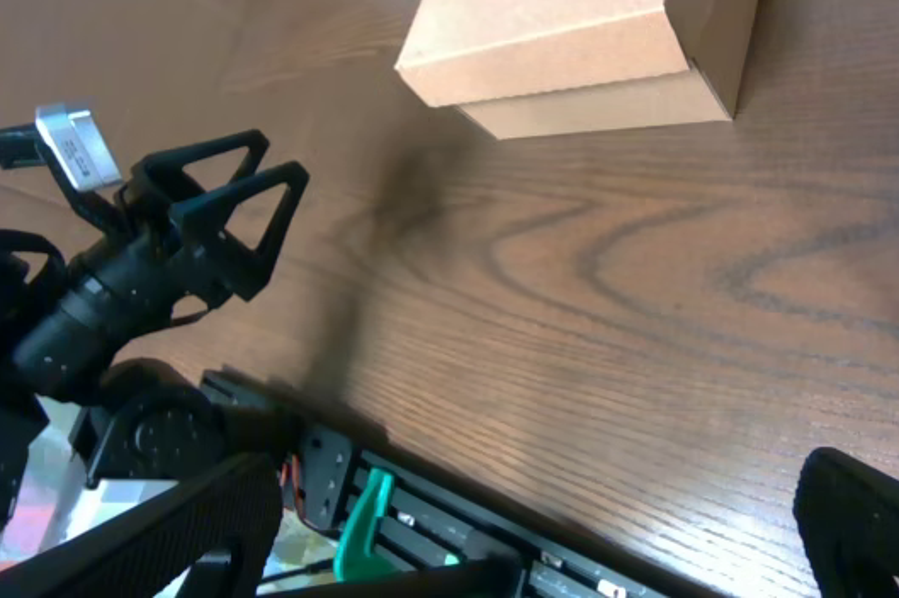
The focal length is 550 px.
hand lateral shift for the box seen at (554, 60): 1.1 centimeters right
forward gripper travel left to the box: 25.7 centimeters
gripper-frame up/down to the box: 6.0 centimeters up
